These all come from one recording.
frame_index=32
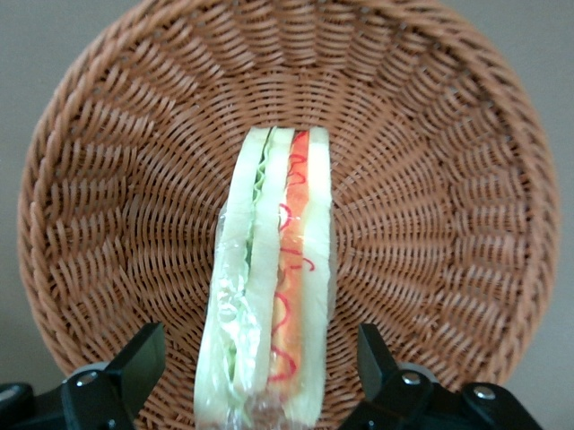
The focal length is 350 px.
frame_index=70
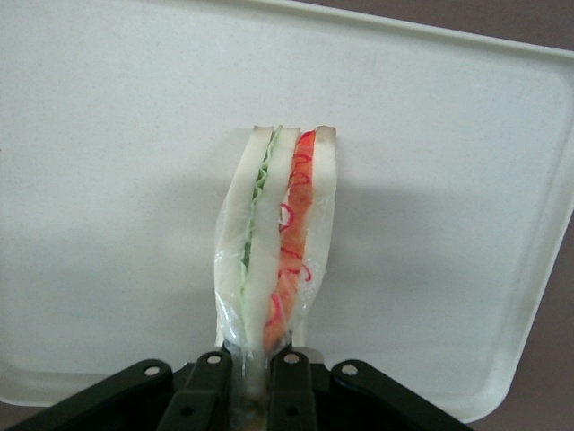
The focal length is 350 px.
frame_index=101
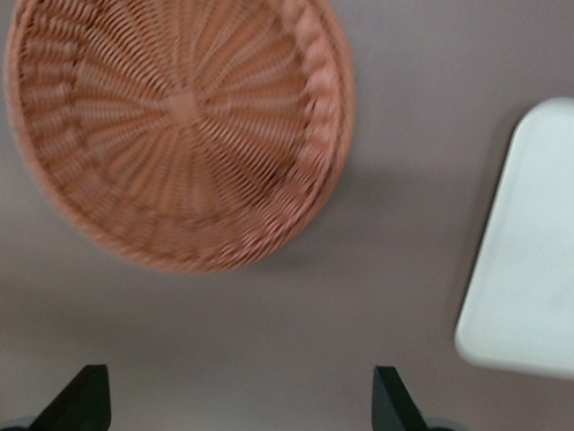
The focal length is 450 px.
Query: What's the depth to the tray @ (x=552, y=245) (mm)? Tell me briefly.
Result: 436 mm from the camera.
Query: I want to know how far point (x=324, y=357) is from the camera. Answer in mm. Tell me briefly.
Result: Somewhere near 491 mm.
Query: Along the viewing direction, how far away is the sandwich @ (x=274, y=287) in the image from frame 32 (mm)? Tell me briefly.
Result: Depth: 140 mm.
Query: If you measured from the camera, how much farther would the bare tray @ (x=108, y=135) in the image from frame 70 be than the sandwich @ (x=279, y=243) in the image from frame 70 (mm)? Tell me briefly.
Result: Just about 61 mm.
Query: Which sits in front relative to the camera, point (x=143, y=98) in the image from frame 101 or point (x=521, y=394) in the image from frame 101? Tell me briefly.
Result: Point (x=143, y=98) in the image from frame 101 is in front.
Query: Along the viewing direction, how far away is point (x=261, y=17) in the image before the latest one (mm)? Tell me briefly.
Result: Around 188 mm.
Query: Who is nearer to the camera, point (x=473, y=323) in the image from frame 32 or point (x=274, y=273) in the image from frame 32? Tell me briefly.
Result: Going with point (x=274, y=273) in the image from frame 32.
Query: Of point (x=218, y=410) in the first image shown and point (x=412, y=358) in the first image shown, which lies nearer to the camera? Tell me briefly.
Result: The nearer one is point (x=218, y=410) in the first image shown.
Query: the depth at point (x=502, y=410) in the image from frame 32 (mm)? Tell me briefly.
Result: Roughly 91 mm.
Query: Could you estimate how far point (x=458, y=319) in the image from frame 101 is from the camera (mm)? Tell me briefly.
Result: It's roughly 467 mm from the lens.
